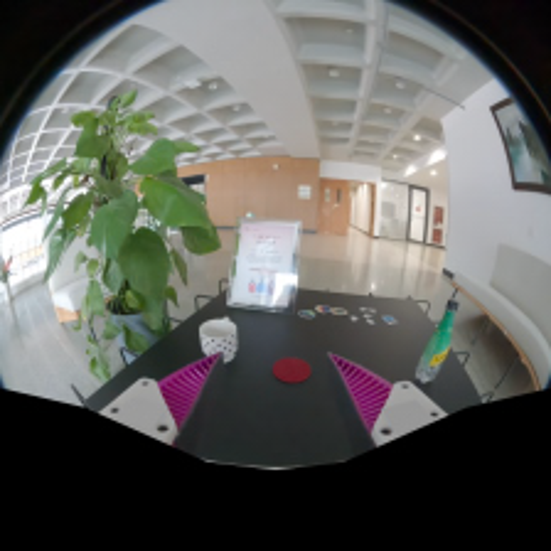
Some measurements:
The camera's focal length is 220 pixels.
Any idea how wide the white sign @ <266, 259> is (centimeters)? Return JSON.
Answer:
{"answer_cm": 22.3}
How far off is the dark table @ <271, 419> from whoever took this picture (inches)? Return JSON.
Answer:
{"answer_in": 12.7}
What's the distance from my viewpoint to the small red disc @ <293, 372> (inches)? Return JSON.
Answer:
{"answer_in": 17.8}
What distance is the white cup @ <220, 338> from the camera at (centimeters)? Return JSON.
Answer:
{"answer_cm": 44.2}
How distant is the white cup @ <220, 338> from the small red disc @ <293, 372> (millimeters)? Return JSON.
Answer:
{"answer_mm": 182}
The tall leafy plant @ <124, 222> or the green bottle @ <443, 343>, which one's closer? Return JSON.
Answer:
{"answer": "green bottle"}
